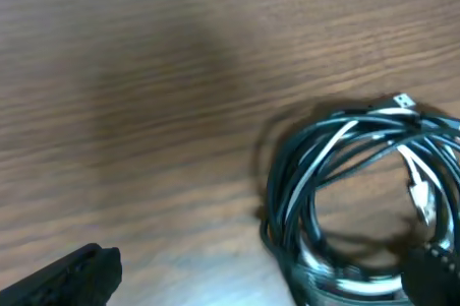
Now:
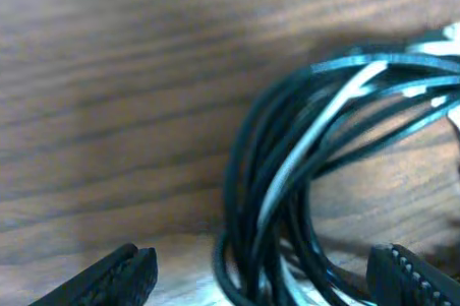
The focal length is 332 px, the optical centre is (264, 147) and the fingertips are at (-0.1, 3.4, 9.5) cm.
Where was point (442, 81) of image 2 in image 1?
[392, 130]
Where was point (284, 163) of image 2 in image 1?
[300, 180]
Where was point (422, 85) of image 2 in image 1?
[381, 132]
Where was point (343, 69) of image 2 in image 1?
[334, 124]
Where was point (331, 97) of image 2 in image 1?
[327, 141]
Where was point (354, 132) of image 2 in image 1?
[341, 161]
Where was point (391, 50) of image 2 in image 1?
[360, 113]
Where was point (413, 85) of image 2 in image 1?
[375, 133]
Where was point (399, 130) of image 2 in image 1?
[367, 160]
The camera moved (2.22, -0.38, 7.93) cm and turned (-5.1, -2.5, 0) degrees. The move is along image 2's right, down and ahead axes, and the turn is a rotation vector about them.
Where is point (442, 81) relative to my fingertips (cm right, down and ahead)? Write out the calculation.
Match in image 1: (392, 130)
Lens distortion: small
Corrected for the turn = (392, 130) rotated by (5.1, 2.5, 0) degrees = (410, 100)
Parallax in x = 410 - 442 = -32 px
Pixels from centre = 410 - 264 = 146 px
Depth = (focal length * move right - pixels from centre * move ahead) / parallax = (332 * 2.22 - 146 * 7.93) / (-32) = (737.04 - 1157.78) / (-32) = -420.74 / (-32) = 13.1 cm
Right of the camera = (x - centre x) * depth / focal length = (442 - 264) * 13.1 / 332 = 7.0 cm
Down from the camera = (y - centre y) * depth / focal length = (81 - 147) * 13.1 / 332 = -2.6 cm
Offset = (right, down, depth) - fingertips = (7.0, -2.6, 13.1) - (-0.1, 3.4, 9.5) = (7.1, -6.0, 3.6) cm
If I closed now, would that point be between the fingertips? no
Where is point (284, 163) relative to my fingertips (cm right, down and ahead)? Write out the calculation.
Match in image 1: (300, 180)
Lens distortion: small
Corrected for the turn = (300, 180) rotated by (5.1, 2.5, 0) degrees = (315, 150)
Parallax in x = 315 - 284 = 31 px
Pixels from centre = 315 - 264 = 51 px
Depth = (focal length * move right - pixels from centre * move ahead) / parallax = (332 * 2.22 - 51 * 7.93) / 31 = (737.04 - 404.43) / 31 = 332.61 / 31 = 10.7 cm
Right of the camera = (x - centre x) * depth / focal length = (284 - 264) * 10.7 / 332 = 0.6 cm
Down from the camera = (y - centre y) * depth / focal length = (163 - 147) * 10.7 / 332 = 0.5 cm
Offset = (right, down, depth) - fingertips = (0.6, 0.5, 10.7) - (-0.1, 3.4, 9.5) = (0.7, -2.9, 1.2) cm
If I closed now, would that point be between the fingertips? no
